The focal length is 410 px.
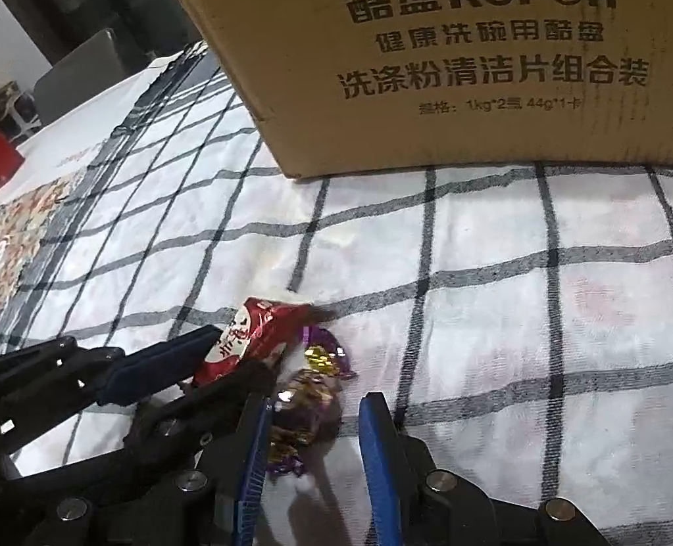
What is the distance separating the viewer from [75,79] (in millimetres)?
681

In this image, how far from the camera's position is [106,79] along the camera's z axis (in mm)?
660

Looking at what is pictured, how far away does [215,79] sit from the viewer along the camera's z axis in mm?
401

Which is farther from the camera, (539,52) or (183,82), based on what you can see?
(183,82)

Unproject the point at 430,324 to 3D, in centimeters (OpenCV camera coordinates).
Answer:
(3.6, 1.9, 15.1)

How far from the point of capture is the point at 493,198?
0.176 m

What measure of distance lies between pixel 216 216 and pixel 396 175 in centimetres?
10.9

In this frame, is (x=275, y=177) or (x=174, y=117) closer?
(x=275, y=177)

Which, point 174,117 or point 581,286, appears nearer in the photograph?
point 581,286

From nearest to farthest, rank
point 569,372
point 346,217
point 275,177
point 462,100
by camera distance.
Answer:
point 569,372
point 462,100
point 346,217
point 275,177

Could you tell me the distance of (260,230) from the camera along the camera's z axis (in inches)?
8.47

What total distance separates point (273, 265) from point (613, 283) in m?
0.154

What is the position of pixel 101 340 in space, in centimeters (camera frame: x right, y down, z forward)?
(-14.0, 3.9, 21.1)

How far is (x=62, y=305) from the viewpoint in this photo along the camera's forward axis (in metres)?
0.251

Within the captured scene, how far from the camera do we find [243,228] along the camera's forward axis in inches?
8.68

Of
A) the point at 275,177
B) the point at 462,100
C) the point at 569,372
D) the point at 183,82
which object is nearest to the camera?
the point at 569,372

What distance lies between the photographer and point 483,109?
15.8cm

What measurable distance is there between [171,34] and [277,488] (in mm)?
1812

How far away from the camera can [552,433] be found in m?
0.112

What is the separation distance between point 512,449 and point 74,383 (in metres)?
0.158

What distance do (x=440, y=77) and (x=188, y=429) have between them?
161 millimetres

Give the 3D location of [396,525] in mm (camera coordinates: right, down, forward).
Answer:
(12, 49, 68)

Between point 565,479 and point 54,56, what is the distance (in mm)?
2220
